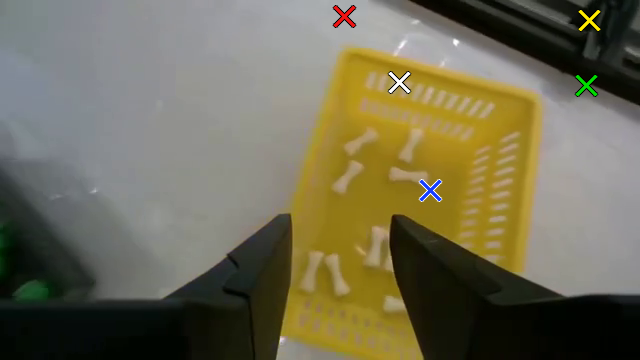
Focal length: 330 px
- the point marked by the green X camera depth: 24 cm
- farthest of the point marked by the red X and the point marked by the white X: the point marked by the red X
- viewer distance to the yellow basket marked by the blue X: 21 cm
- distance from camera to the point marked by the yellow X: 24 cm
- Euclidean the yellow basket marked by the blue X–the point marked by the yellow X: 18 cm
